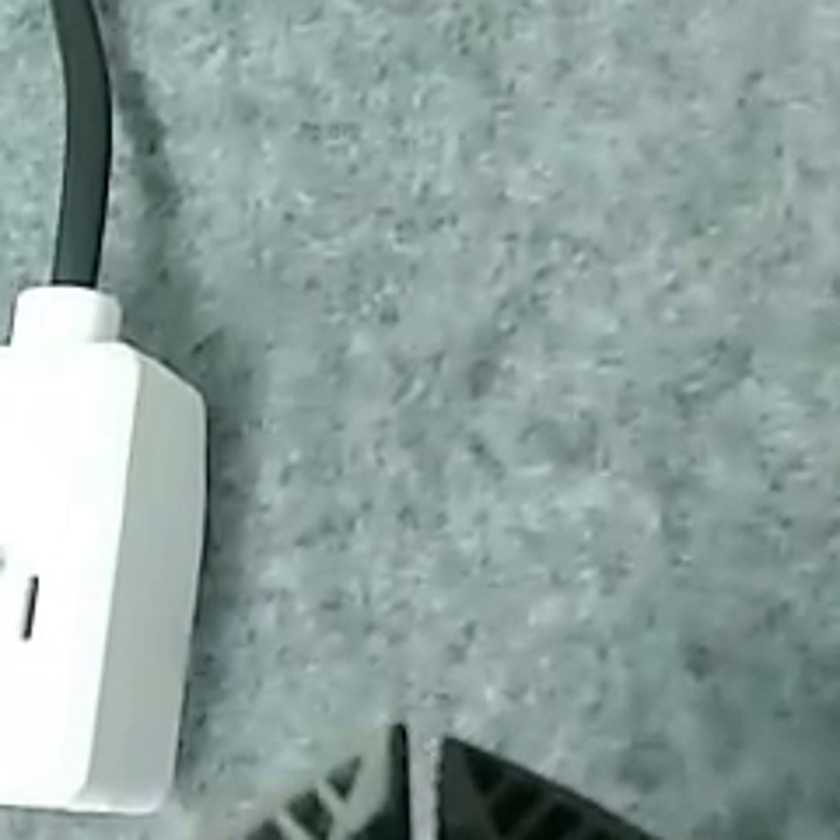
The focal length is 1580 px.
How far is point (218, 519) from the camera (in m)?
0.18
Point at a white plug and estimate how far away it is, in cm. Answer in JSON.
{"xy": [22, 680], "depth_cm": 16.2}
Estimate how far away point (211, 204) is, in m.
0.19
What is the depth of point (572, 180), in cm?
17.6
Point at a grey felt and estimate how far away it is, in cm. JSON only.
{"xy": [652, 57], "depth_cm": 17.7}
